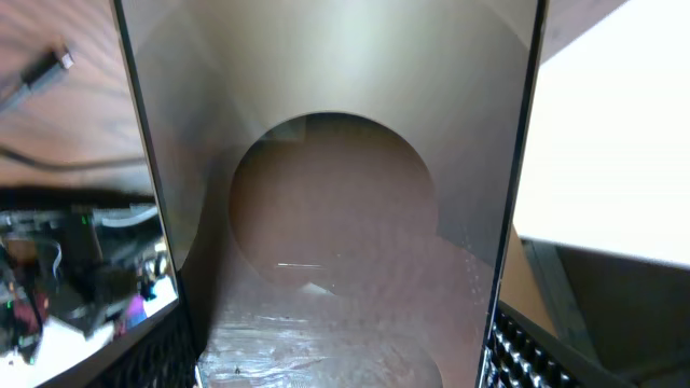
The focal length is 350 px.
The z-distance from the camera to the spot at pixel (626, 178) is 53.3 centimeters.
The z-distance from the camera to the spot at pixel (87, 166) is 37.8 centimeters.
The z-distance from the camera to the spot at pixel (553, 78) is 62.0 centimeters.
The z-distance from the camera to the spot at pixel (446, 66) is 6.7 centimeters.
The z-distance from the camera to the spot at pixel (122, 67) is 22.4 centimeters.
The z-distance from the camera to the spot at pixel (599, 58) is 50.4 centimeters.
